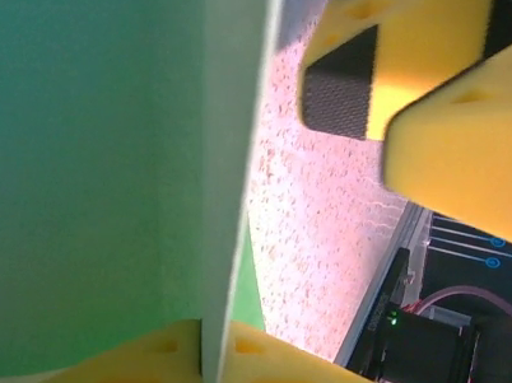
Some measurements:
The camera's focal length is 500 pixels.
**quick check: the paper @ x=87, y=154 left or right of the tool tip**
left

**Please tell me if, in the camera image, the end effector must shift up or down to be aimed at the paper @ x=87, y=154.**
up

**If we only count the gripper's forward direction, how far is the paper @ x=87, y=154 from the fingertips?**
roughly 0.015 m

